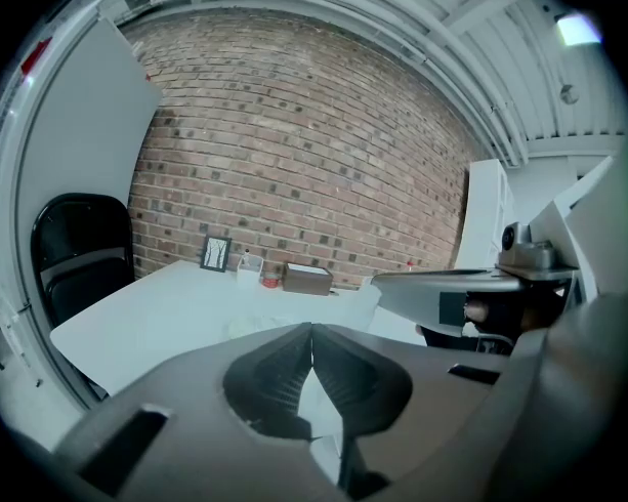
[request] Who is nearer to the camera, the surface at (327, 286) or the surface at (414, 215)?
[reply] The surface at (327, 286)
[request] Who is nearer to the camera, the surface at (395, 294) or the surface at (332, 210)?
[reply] The surface at (395, 294)
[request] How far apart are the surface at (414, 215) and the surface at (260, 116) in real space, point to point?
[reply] Approximately 1.000 metres
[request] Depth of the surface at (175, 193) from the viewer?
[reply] Approximately 0.517 metres
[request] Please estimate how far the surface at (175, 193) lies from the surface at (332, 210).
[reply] Approximately 0.727 metres
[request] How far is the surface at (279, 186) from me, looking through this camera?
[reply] Approximately 0.635 metres
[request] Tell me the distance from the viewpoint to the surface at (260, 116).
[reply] Approximately 0.542 metres
